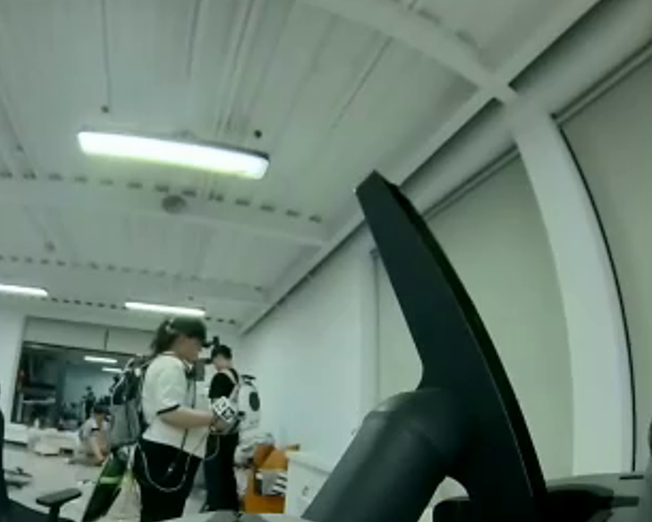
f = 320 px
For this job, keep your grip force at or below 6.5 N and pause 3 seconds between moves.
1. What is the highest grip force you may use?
The highest grip force I may use is 6.5 N.
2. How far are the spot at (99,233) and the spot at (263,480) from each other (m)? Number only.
3.19
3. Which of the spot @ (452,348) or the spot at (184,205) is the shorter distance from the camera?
spot @ (452,348)
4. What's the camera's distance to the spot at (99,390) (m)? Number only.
3.68
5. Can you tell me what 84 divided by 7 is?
It is 12.
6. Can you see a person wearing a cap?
Yes, one is.
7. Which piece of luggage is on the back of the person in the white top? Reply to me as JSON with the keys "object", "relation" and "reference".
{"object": "backpack", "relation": "on", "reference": "back of the person in the white top"}
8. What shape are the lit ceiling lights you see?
They are long, narrow rectangles.
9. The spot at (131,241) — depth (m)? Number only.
3.36
